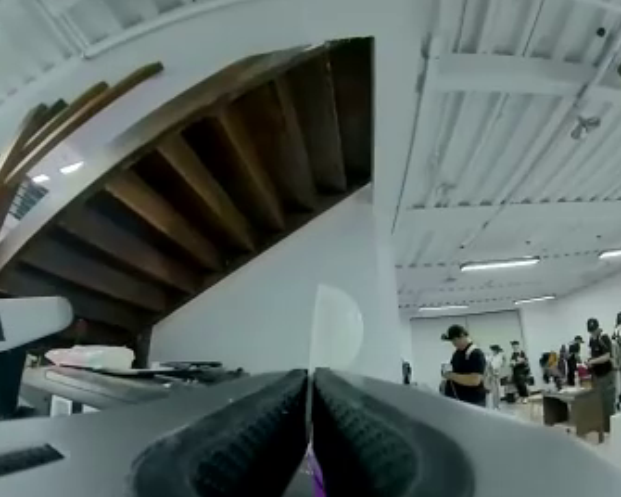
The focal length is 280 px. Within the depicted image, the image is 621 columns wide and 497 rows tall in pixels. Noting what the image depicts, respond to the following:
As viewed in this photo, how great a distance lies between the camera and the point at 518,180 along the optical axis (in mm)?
2241

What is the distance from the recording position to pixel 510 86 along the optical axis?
45.37 inches

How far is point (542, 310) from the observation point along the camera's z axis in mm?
4804

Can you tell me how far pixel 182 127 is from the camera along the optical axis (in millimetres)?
988

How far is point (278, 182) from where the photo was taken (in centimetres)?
177.9

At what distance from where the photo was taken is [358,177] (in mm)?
2200

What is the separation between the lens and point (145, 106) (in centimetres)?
106.1

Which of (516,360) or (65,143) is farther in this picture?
(516,360)

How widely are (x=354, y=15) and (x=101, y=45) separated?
1.158 metres

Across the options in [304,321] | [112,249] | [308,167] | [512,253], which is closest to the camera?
[112,249]

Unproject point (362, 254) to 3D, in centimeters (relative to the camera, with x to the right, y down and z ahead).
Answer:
(39.2, 5.1, 208.8)

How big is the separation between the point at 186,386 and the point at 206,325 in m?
1.272

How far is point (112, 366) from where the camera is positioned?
0.782 metres

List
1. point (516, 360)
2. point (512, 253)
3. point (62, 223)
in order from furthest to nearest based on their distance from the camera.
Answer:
point (516, 360) > point (512, 253) > point (62, 223)

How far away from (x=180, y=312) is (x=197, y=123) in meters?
1.521

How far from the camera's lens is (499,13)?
0.961 metres

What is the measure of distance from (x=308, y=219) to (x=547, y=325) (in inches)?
230.13

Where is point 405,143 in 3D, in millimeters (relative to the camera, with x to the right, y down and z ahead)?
(579, -637, 1589)

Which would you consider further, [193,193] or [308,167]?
[308,167]

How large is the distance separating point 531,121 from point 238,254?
7.863 ft

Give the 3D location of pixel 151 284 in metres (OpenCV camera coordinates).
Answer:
(-1.155, 0.271, 1.871)

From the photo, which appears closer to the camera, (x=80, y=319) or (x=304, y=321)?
(x=80, y=319)

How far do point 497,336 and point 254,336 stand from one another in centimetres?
504.5
